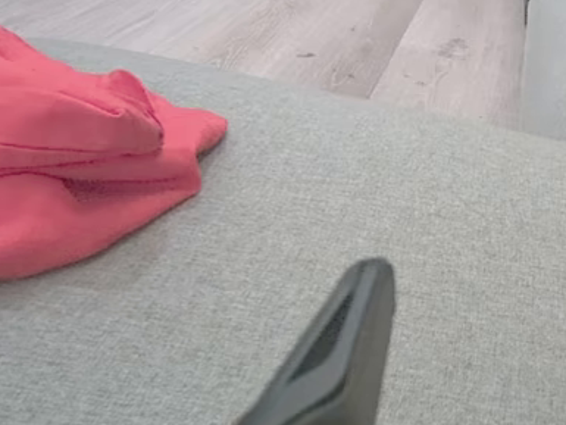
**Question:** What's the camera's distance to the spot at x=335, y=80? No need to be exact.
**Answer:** 137 cm

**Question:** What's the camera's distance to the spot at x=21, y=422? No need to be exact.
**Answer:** 25 cm

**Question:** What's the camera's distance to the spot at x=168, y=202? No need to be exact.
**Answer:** 34 cm

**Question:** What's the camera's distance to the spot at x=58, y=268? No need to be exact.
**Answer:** 31 cm

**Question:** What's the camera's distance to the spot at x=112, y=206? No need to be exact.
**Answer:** 32 cm

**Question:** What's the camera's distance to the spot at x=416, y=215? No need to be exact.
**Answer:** 34 cm

